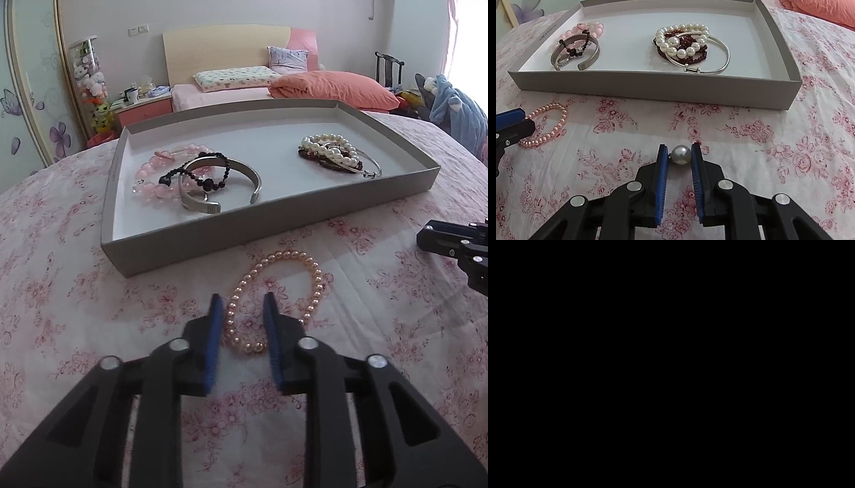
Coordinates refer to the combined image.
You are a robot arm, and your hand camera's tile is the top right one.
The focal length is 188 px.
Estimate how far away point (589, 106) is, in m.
0.16
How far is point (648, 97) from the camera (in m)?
0.16
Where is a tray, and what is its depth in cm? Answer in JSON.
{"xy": [649, 88], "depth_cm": 14.5}
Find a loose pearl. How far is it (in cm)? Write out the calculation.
Location: (680, 154)
Opposite edges: (680, 144), (680, 164)
Apparent size = 164 - 144 = 20 px
Actual size ≈ 1.3 cm
Depth = focal length × actual size / apparent size = 188 × 1.3 / 20 = 12.2 cm
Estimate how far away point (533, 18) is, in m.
0.79
